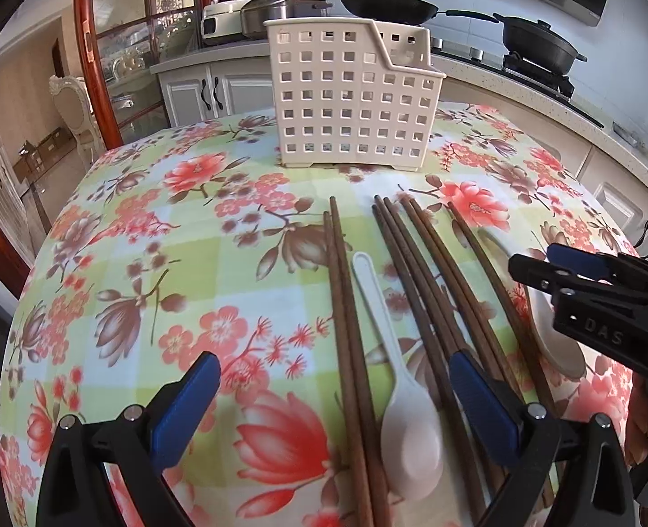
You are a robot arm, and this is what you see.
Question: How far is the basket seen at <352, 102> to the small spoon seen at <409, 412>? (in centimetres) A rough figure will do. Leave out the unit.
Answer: 23

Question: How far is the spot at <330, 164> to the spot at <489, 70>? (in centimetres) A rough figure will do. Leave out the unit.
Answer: 49

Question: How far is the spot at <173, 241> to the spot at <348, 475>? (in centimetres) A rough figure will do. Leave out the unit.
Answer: 21

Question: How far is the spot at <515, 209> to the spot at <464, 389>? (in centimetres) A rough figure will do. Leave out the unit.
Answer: 23

